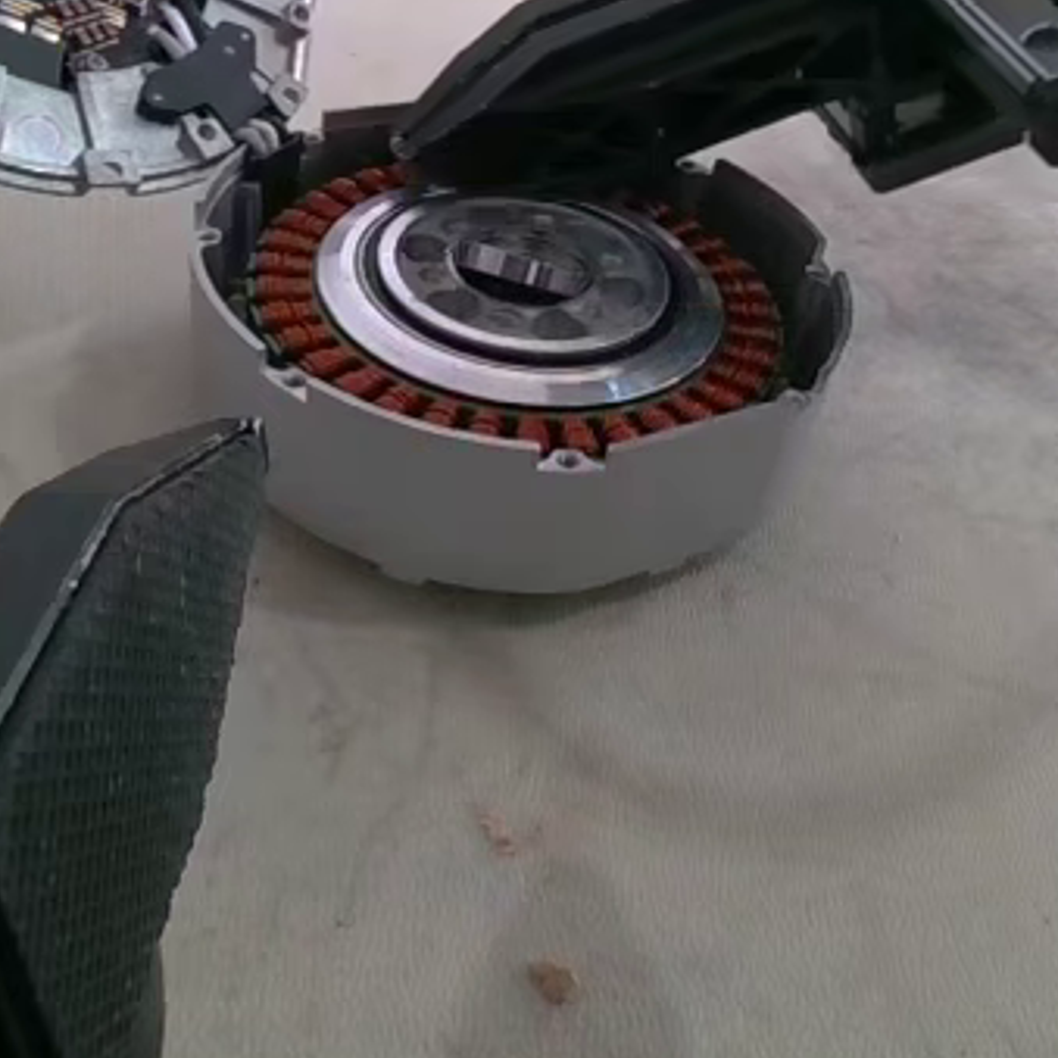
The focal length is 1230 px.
(1) Estimate the camera's range to the round copper-wound motor housing at 566,485.
Solution: 151mm
(2) What's the minimum gripper opening that fits around the round copper-wound motor housing at 566,485?
Solution: 83mm
